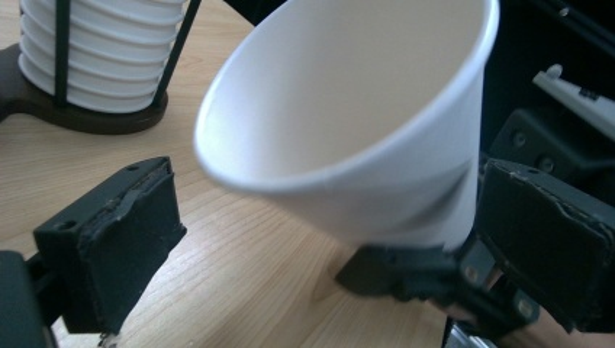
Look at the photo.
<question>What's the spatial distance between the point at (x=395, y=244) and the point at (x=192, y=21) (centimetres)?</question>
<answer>~21.7 cm</answer>
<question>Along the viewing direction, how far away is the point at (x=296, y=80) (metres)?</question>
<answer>Around 0.127 m.</answer>
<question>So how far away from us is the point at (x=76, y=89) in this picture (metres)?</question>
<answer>Its depth is about 0.207 m.</answer>
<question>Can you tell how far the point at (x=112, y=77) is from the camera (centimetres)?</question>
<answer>Approximately 20.8 cm.</answer>
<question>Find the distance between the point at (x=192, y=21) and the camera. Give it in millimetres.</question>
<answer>231 mm, roughly.</answer>
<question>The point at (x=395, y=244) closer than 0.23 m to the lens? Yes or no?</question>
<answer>Yes</answer>
